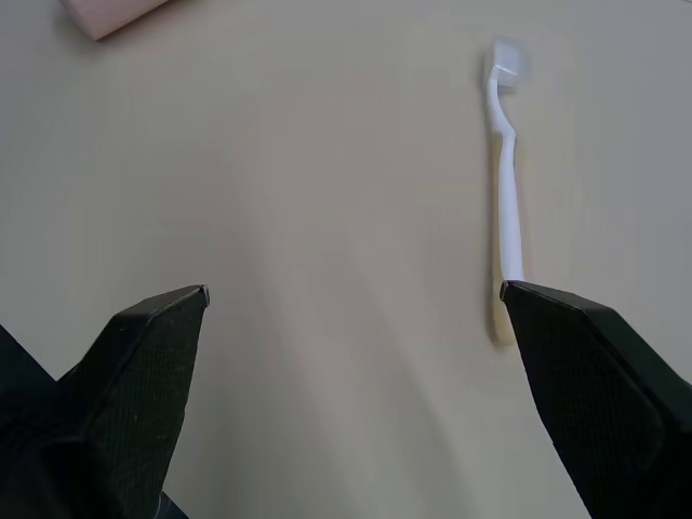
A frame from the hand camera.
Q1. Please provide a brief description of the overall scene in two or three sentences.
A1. The photo shows a plain, pale surface with a white and yellowish toothbrush lying on the right side. Part of a pale pink object is visible in the upper-left corner. Two dark gripper fingers extend into view from the lower left and lower right.

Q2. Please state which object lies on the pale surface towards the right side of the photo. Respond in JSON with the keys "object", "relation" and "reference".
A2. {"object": "toothbrush", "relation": "on", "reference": "pale surface"}

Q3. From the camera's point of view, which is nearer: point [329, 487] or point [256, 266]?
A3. point [329, 487]

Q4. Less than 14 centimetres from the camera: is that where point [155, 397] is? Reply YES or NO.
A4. YES

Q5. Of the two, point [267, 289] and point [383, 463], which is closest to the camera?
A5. point [383, 463]

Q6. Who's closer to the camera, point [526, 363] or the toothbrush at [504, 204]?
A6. point [526, 363]

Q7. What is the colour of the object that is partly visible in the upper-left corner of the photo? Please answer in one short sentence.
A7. The object in the upper-left corner is pale pink.

